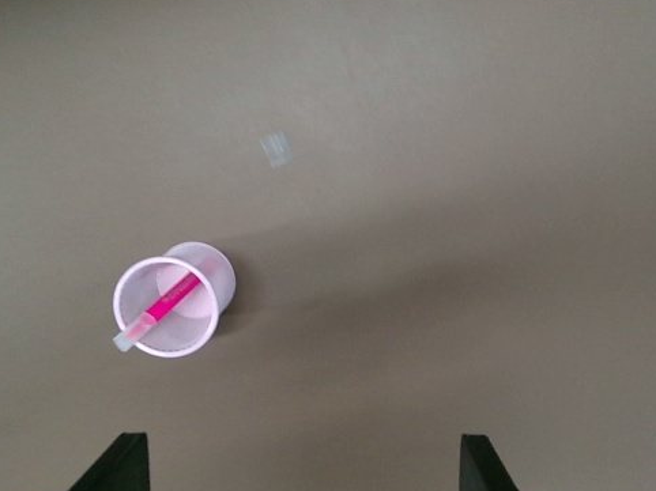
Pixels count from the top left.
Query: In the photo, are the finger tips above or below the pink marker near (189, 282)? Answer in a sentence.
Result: In the photo, the finger tips are below the pink marker near (189, 282).
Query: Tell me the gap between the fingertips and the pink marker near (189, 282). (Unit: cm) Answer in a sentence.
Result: The gap from the gripper tips to the pink marker near (189, 282) is around 36.3 centimeters.
